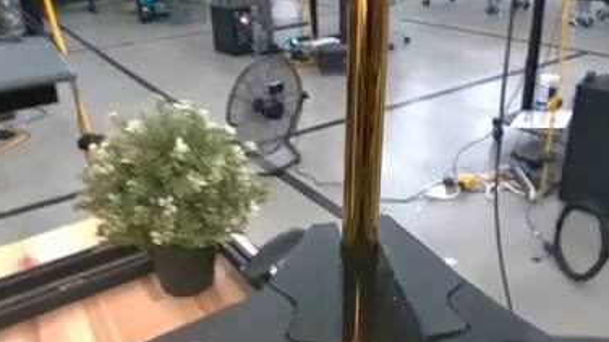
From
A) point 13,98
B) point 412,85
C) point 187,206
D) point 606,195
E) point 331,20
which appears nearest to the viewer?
point 187,206

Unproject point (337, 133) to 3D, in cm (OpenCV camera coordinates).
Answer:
(20.4, -23.3, 326.6)

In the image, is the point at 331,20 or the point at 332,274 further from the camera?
the point at 331,20

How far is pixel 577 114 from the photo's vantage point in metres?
2.176

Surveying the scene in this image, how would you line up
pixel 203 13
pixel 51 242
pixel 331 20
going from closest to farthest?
pixel 51 242 → pixel 331 20 → pixel 203 13

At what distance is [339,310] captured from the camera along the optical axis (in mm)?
67

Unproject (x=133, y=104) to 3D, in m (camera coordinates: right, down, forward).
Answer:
(-1.305, -0.508, 3.979)

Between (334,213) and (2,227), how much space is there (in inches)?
59.89

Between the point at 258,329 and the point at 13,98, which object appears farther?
the point at 13,98

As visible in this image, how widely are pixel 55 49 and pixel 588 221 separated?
209.1 cm

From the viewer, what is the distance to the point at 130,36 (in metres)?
5.987

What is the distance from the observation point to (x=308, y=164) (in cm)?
290.0

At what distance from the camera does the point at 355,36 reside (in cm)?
8.2

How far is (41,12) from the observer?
1263mm

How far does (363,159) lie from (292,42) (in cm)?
494.8

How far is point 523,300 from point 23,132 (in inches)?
125.03

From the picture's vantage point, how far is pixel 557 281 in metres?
1.925

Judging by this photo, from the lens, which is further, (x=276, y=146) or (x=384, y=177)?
(x=276, y=146)

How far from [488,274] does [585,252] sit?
40.7 centimetres

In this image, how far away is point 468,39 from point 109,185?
524.6 cm

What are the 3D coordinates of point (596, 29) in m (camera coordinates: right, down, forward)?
(2.818, -1.361, 5.025)

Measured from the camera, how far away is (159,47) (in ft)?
17.963

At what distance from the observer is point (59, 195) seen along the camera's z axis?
8.690ft
